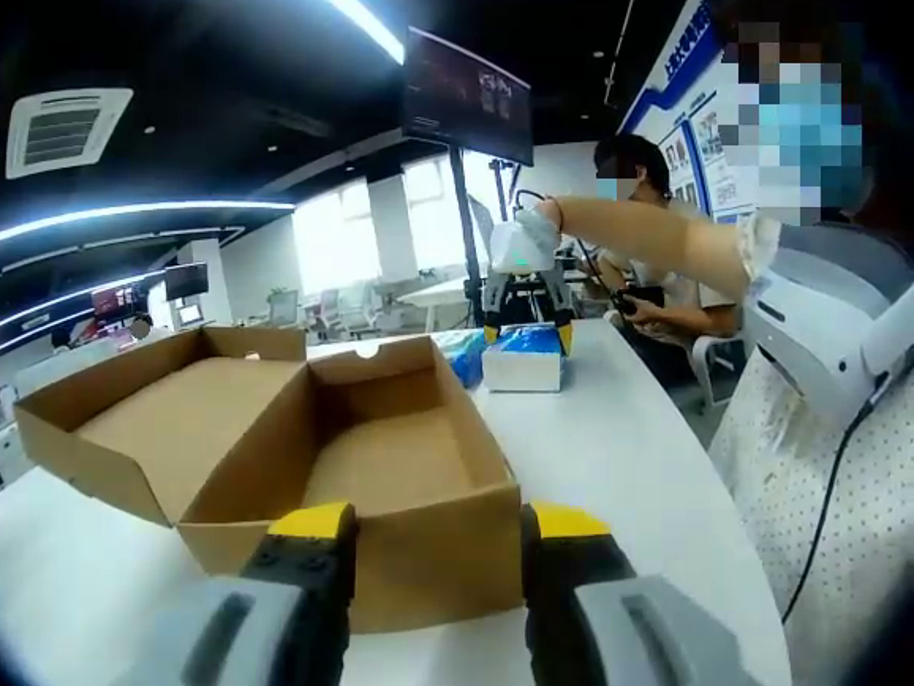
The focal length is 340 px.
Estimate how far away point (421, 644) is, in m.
0.13
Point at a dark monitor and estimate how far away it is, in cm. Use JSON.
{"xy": [465, 103], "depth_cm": 72.0}
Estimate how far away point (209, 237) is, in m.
4.74
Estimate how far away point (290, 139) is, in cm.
279.5
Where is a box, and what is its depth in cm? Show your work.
Pixel: (525, 361)
Edges: (483, 358), (563, 358)
Apparent span = 563 - 483 = 80 px
Physical span ~ 10.2 cm
Depth = focal length * physical span / apparent span = 340 * 10.2 / 80 = 43.3 cm
